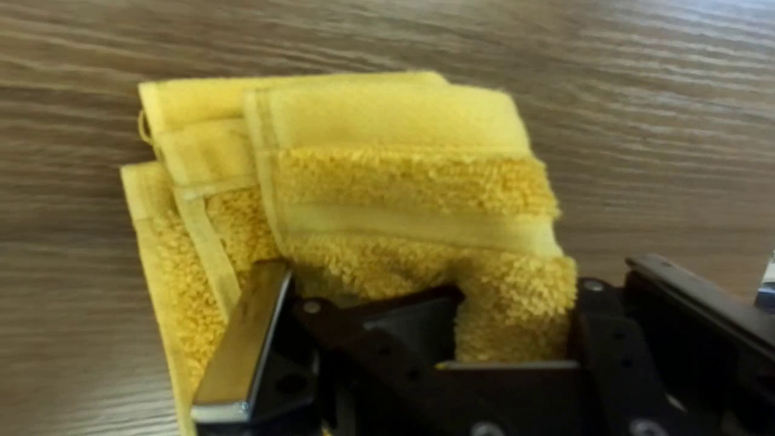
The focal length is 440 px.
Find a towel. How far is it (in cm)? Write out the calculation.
Location: (361, 174)
Opposite edges: (142, 264), (546, 178)
Size in the image = √((546 − 142)² + (264 − 178)²) = 413 px
True size ≈ 11.7 cm
Depth = focal length × true size / size in the image = 440 × 11.7 / 413 = 12.5 cm
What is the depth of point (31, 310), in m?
0.138
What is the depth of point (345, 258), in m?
0.132
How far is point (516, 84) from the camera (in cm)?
16.3
